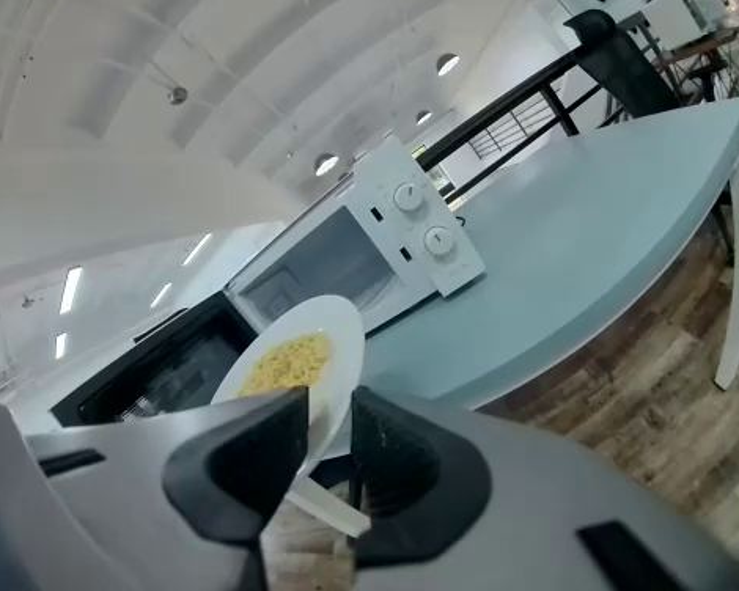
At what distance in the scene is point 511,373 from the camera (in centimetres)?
22.5

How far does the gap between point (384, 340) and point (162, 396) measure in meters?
0.364

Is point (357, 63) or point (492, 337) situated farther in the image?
point (357, 63)

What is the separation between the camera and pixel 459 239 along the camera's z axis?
339mm

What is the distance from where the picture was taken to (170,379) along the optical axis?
0.275 metres

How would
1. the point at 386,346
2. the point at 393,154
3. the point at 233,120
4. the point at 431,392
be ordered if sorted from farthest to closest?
the point at 233,120
the point at 386,346
the point at 393,154
the point at 431,392

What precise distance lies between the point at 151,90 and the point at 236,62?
3.898ft

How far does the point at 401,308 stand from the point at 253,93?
411.4 cm

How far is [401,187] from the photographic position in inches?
11.89

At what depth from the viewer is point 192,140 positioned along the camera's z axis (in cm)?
247.2

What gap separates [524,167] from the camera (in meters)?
0.731

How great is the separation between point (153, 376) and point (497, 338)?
0.452 meters

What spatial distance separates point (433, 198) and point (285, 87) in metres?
4.326

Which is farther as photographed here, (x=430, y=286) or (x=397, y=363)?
(x=430, y=286)

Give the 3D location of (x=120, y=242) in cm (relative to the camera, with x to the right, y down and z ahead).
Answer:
(-233.5, -44.3, 146.6)

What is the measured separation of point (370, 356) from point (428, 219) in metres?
0.237

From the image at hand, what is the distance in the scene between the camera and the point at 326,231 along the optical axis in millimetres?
387

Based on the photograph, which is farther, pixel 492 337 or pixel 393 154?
pixel 393 154

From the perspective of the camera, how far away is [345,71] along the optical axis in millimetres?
3213

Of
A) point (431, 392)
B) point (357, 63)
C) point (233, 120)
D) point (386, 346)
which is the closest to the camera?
point (431, 392)

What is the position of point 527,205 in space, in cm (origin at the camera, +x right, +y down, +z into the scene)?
(36.1, -19.1, 47.5)

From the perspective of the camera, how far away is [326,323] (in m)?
0.154

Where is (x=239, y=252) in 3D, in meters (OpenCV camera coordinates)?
(-2.822, -0.916, 4.622)
